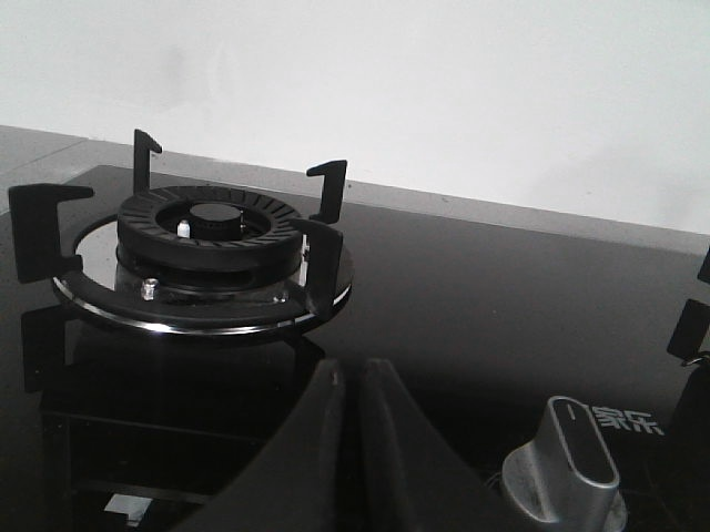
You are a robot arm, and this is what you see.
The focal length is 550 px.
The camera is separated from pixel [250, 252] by 0.29 m.
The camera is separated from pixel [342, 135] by 0.58 m.
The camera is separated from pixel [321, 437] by 0.08 m.
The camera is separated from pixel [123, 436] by 0.21 m.
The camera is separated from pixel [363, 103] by 0.56 m.
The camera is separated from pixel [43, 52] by 0.55 m.
